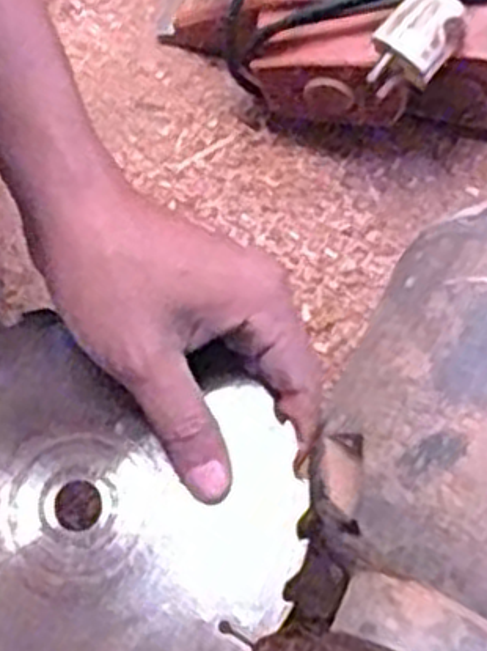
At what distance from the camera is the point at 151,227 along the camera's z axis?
16.65 inches

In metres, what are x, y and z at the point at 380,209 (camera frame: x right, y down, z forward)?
(0.080, -0.068, 0.651)

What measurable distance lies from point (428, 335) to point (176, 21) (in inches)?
13.46

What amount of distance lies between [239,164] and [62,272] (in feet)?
0.848

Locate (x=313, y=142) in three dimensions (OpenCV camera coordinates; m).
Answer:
(0.042, -0.112, 0.672)

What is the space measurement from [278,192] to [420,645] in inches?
12.42

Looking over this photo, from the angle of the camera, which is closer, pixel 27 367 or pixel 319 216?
pixel 27 367

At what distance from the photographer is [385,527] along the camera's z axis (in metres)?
0.404

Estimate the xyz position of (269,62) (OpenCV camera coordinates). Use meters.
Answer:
(0.015, -0.151, 0.625)

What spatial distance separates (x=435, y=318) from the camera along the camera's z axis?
1.391 ft

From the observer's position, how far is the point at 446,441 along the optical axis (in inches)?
15.42

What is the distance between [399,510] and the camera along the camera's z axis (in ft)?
1.310

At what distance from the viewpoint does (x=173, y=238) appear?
0.423 meters

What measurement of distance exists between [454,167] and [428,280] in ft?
0.829

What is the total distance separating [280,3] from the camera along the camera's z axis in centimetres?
62.4

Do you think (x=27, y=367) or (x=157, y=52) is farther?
(x=157, y=52)

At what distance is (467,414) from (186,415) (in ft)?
0.336

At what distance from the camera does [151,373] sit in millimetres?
416

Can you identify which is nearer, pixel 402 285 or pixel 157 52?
pixel 402 285

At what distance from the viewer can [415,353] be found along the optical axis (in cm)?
41.9

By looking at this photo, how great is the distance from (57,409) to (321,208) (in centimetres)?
24.7
